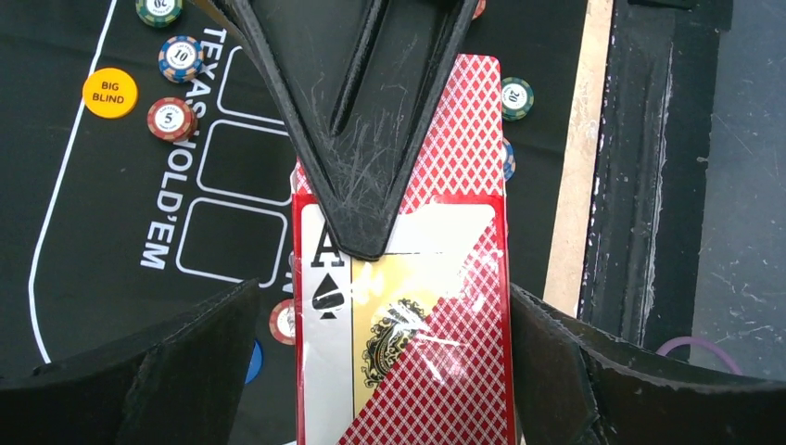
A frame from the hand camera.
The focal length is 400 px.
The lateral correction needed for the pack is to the right.
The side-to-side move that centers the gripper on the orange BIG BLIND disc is 0.271 m to the left.
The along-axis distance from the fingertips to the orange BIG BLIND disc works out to 0.270 m.
